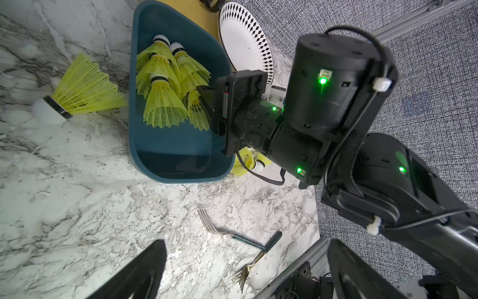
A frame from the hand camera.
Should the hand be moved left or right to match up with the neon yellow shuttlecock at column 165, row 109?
left
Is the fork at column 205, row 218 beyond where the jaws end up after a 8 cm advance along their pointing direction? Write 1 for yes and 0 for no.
1
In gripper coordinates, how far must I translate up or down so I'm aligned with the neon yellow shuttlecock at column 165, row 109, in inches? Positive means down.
-1.2
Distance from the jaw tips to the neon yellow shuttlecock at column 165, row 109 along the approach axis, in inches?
7.0
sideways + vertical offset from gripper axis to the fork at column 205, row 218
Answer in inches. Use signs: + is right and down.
(-2.8, 5.9)
